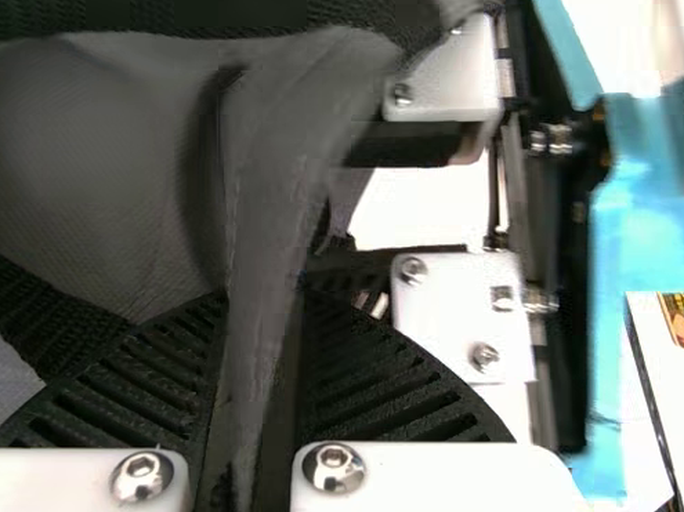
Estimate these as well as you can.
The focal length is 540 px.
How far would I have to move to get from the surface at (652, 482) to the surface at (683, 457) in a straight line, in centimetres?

6.1 centimetres

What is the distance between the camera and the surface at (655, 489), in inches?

21.2 inches

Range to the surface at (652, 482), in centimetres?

53.7 centimetres

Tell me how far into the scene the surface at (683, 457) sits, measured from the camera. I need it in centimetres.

57.1 centimetres

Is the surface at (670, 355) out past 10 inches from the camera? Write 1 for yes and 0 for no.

1

